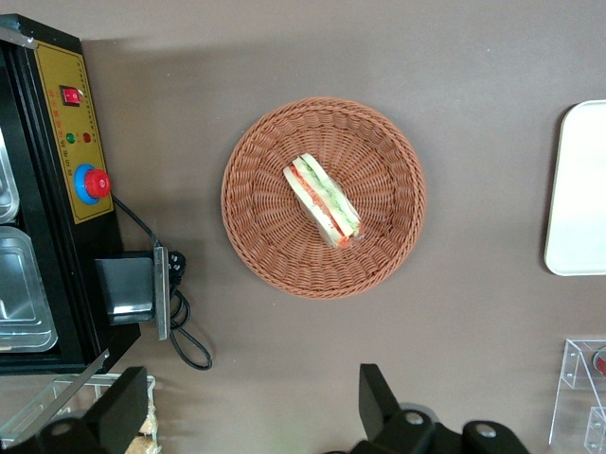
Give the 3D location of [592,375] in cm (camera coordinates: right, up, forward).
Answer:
(49.0, -24.7, 62.6)

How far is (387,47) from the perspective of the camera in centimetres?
51.8

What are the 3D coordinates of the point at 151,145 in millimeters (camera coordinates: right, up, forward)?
(-241, 136, 571)

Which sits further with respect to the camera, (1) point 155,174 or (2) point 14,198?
(1) point 155,174

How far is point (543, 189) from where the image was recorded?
0.56 metres

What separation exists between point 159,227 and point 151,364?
0.27 meters

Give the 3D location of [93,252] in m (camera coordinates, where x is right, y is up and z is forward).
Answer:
(-0.307, -0.029, 0.527)

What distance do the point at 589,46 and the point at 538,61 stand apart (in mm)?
66

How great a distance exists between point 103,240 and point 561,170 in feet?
2.28

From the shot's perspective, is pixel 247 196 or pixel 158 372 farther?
pixel 158 372

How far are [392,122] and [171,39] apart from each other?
34.4cm

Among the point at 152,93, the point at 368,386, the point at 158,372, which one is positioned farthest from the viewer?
the point at 158,372

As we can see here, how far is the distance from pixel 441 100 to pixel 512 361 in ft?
1.50

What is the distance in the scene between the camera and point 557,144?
538 millimetres

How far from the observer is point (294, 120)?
52.1cm

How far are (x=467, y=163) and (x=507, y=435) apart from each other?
1.706ft

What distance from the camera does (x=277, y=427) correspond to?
0.69 m

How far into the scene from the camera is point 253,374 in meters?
0.67

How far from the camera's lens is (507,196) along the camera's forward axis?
1.841ft

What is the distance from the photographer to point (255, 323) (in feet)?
2.10

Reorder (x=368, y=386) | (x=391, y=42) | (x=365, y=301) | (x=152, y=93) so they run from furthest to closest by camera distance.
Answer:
(x=365, y=301)
(x=152, y=93)
(x=391, y=42)
(x=368, y=386)

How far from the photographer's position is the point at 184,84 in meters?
0.55
